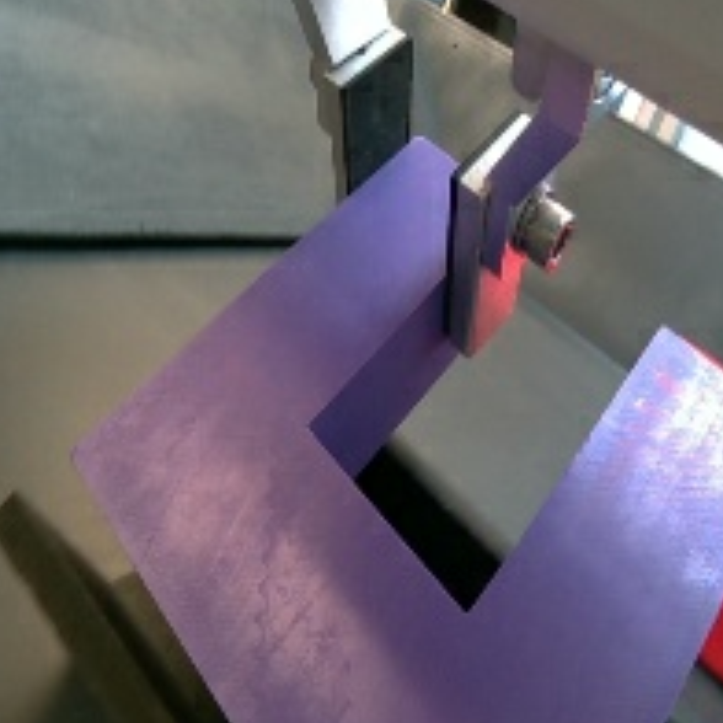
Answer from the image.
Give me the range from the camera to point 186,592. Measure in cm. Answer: About 14.3 centimeters
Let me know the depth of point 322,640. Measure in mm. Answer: About 135 millimeters
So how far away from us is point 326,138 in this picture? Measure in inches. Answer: About 17.1 inches
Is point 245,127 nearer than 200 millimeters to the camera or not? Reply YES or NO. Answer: NO
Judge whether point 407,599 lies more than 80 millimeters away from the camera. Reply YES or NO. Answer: YES
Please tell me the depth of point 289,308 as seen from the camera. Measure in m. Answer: About 0.183 meters
